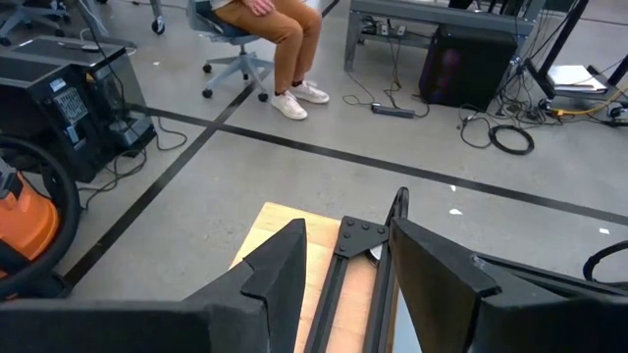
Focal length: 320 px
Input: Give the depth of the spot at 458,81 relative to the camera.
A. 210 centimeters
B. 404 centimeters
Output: A
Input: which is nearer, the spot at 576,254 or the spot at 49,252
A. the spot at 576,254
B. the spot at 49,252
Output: B
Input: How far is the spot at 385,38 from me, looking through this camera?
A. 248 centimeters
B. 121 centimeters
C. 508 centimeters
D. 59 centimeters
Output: A
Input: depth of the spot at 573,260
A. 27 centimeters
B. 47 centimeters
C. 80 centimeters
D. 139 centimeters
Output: D
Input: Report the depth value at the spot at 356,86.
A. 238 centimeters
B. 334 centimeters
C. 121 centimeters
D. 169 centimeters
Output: A
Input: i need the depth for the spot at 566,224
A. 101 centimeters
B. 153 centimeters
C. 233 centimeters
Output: B
